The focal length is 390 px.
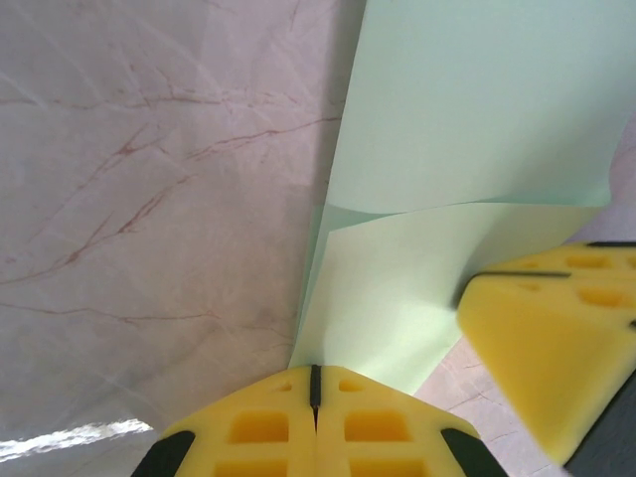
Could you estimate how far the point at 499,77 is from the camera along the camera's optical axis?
0.267 ft

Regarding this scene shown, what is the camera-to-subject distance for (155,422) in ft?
0.256

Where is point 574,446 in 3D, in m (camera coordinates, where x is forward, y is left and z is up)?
(0.079, -0.054, -0.042)

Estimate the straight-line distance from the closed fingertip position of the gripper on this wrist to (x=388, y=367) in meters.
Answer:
0.022

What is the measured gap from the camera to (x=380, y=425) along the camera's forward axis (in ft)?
0.231

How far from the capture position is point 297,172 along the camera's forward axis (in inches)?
2.77

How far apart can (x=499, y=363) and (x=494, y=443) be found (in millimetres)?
90

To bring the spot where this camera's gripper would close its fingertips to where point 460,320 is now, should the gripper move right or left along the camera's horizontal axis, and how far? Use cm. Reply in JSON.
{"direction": "right", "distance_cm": 3.8}

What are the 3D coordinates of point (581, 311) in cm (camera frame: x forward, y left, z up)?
(7.7, -5.4, -1.4)

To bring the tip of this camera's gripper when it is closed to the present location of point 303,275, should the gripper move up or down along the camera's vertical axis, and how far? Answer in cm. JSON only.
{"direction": "up", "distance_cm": 2.8}

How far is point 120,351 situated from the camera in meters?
0.069

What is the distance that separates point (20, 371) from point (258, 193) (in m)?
0.048

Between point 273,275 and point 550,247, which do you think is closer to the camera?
point 273,275

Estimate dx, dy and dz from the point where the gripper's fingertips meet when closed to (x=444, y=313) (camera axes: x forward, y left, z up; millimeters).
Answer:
(12, -35, 15)

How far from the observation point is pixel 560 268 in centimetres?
9.7

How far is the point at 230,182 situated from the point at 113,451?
0.058 m

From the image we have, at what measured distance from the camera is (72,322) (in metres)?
0.063

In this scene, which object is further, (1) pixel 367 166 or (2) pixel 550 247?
(2) pixel 550 247

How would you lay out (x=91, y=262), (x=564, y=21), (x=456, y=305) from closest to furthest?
(x=91, y=262)
(x=564, y=21)
(x=456, y=305)

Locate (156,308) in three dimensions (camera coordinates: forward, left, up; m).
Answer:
(0.069, 0.027, -0.012)

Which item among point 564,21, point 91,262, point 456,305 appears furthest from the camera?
point 456,305

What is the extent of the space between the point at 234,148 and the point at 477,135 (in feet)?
0.178

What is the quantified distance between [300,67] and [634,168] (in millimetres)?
119

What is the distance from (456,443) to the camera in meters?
0.058

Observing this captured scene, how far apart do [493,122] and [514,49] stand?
1.5cm

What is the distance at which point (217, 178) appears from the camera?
0.064 m

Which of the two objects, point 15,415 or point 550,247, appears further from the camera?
point 550,247
